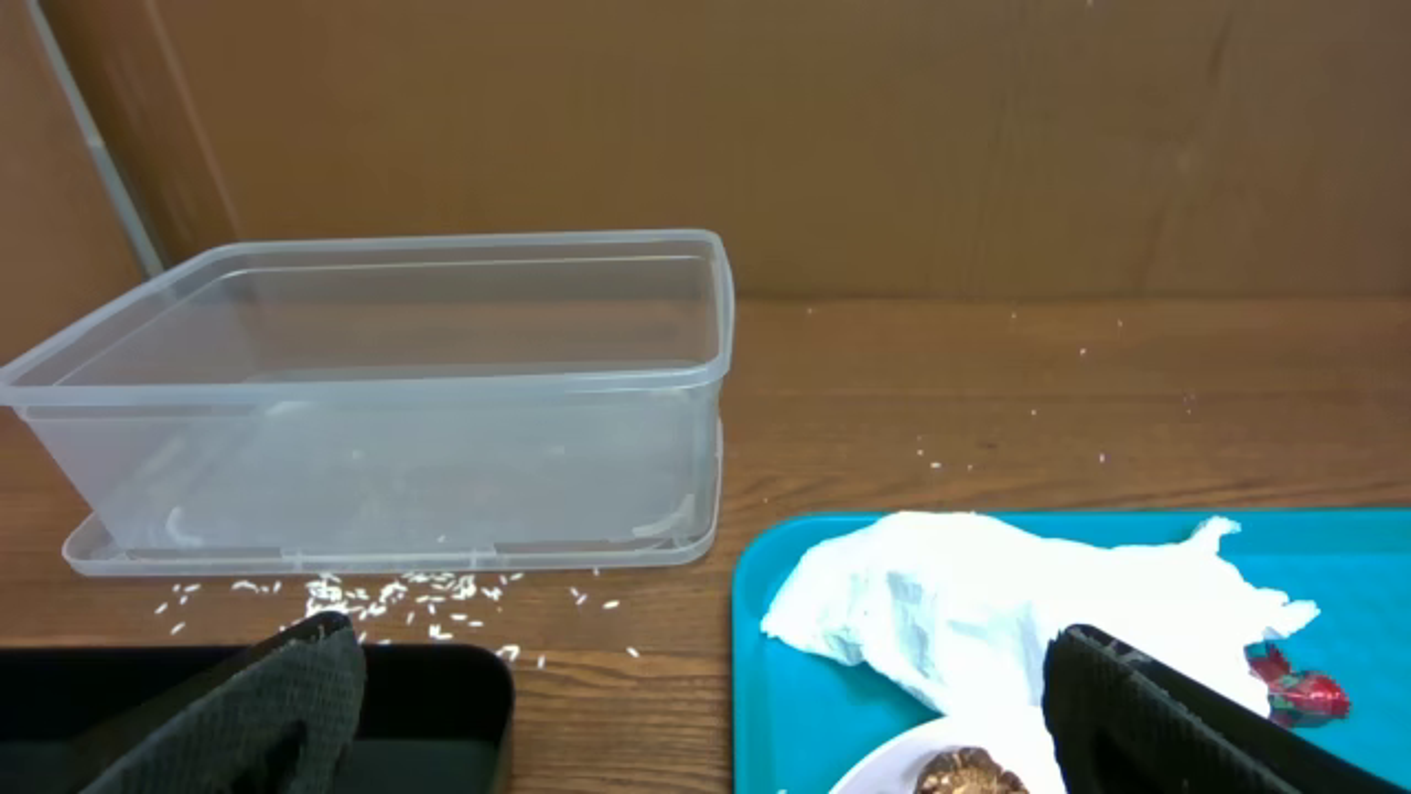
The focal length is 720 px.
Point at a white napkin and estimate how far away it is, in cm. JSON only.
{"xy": [933, 596], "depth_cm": 26.4}
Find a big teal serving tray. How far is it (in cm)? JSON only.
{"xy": [821, 709], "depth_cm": 26.8}
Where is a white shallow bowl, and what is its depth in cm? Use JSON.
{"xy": [1010, 735], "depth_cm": 23.9}
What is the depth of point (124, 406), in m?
0.288
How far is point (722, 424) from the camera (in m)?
0.445
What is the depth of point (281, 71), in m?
0.545
